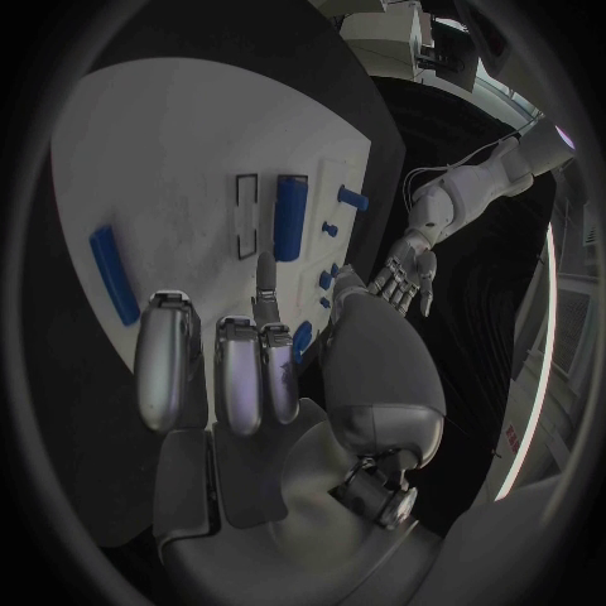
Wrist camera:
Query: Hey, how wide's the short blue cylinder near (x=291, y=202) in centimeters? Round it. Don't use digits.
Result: Three centimetres
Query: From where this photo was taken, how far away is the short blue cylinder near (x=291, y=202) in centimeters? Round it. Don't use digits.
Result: Fourteen centimetres
